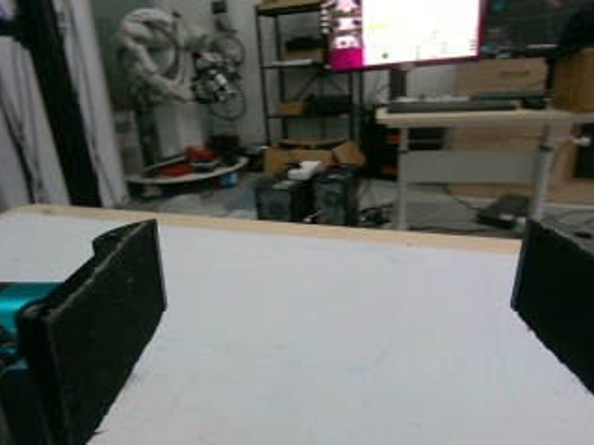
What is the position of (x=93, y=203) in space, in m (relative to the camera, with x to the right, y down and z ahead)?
(-0.755, -0.073, 1.490)

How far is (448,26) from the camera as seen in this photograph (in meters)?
1.57

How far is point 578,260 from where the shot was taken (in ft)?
0.26

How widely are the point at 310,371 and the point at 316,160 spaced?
2.50 meters

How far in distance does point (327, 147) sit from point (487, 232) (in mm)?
1280

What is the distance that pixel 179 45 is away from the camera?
3013 mm

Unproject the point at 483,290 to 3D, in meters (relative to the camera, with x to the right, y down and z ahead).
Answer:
(0.158, 0.057, 0.342)

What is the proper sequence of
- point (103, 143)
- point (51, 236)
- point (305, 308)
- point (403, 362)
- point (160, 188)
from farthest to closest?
point (160, 188) → point (103, 143) → point (51, 236) → point (305, 308) → point (403, 362)

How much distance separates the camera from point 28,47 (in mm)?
1275

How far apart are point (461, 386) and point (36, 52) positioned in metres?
1.54

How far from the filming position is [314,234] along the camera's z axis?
49.3 cm

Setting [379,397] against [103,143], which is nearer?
[379,397]

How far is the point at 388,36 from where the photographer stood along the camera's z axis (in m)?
1.63

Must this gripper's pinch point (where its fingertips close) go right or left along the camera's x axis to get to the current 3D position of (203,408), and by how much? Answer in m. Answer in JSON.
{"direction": "left", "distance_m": 0.064}

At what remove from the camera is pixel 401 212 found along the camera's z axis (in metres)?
1.92

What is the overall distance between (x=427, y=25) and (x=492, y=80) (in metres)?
0.93

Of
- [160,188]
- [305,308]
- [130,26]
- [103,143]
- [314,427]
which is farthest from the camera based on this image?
[160,188]

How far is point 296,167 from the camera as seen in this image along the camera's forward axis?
1.89 m

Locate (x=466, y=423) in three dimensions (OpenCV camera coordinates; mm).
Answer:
(92, 109, 219)

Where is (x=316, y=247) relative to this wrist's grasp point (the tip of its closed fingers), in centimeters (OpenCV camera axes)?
(1.3, 2.1, 32.7)

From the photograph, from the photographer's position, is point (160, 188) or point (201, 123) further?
point (201, 123)

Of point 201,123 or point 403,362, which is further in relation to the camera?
point 201,123

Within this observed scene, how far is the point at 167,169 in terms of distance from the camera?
10.021 feet

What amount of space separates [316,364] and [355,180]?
178.1cm

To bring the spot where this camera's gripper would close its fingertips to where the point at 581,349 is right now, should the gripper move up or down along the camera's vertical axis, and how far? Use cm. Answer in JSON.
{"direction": "down", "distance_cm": 1.8}

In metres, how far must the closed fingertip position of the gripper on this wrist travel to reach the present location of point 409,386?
0.17

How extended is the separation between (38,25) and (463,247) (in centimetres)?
143.7
